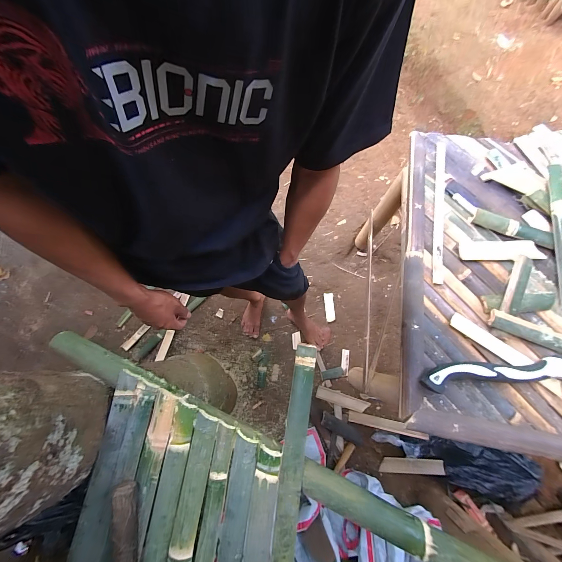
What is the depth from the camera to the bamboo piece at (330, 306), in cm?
125.8
